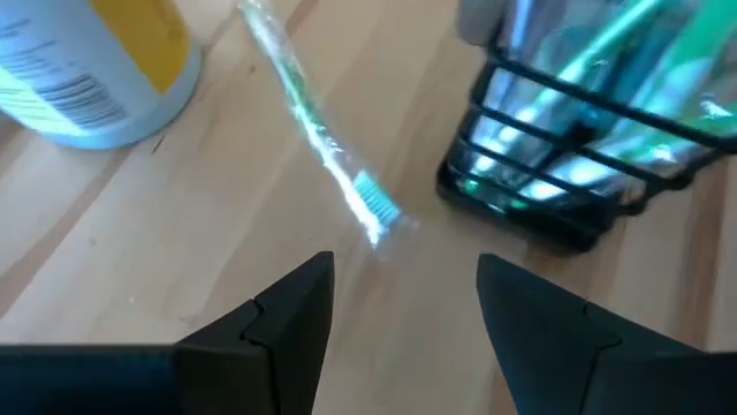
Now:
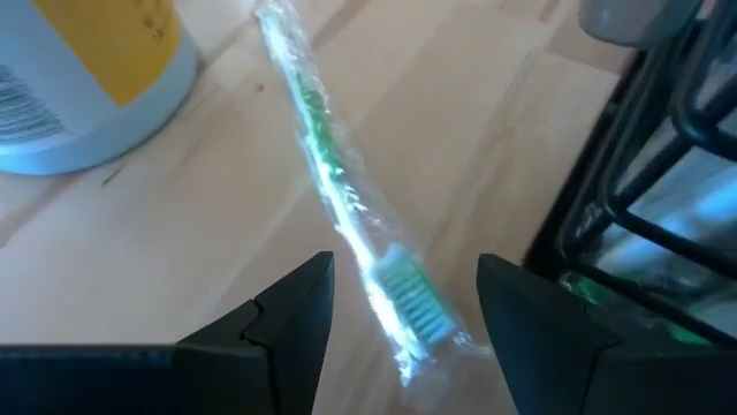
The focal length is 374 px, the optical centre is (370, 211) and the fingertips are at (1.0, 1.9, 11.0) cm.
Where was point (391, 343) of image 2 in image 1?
[363, 231]
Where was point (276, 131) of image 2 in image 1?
[270, 103]
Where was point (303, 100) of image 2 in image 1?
[288, 77]
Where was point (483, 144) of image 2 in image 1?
[415, 100]
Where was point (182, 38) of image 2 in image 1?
[190, 36]
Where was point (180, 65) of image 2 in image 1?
[192, 56]
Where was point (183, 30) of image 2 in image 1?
[189, 29]
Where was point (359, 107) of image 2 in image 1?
[328, 80]
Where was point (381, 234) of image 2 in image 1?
[353, 164]
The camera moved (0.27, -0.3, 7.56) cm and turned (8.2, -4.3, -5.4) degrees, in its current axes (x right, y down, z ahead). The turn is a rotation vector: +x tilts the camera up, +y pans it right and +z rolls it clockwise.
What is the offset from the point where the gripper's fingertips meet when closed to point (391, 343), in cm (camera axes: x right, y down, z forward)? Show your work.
Same point in image 1: (363, 231)
Lens distortion: small
Corrected for the turn = (363, 231) rotated by (-8.2, 4.3, 5.4) degrees = (387, 286)
Parallax in y = 286 - 343 = -57 px
Pixels from centre = 286 - 211 = 75 px
Depth = (focal length * move down - pixels from centre * move ahead) / parallax = (374 * (-0.3) - 75 * 7.56) / (-57) = (-112.2 - 567) / (-57) = -679.2 / (-57) = 11.9 cm
Right of the camera = (x - centre x) * depth / focal length = (391 - 370) * 11.9 / 374 = 0.7 cm
Down from the camera = (y - centre y) * depth / focal length = (343 - 211) * 11.9 / 374 = 4.2 cm
From the fingertips = (right, down, depth) - fingertips = (0.7, 4.2, 11.9) - (1.0, 1.9, 11.0) = (-0.3, 2.3, 0.9) cm
If I closed now, would that point be between the fingertips? no
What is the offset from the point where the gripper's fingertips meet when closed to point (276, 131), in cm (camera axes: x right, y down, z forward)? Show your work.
Same point in image 1: (270, 103)
Lens distortion: small
Corrected for the turn = (270, 103) rotated by (-8.2, 4.3, 5.4) degrees = (310, 153)
Parallax in x = 310 - 276 = 34 px
Pixels from centre = 310 - 370 = -60 px
Depth = (focal length * move right - pixels from centre * move ahead) / parallax = (374 * 0.27 - (-60) * 7.56) / 34 = (100.98 - (-453.6)) / 34 = 554.58 / 34 = 16.3 cm
Right of the camera = (x - centre x) * depth / focal length = (276 - 370) * 16.3 / 374 = -4.1 cm
Down from the camera = (y - centre y) * depth / focal length = (131 - 211) * 16.3 / 374 = -3.5 cm
From the fingertips = (right, down, depth) - fingertips = (-4.1, -3.5, 16.3) - (1.0, 1.9, 11.0) = (-5.1, -5.4, 5.3) cm
If I closed now, would that point be between the fingertips? no
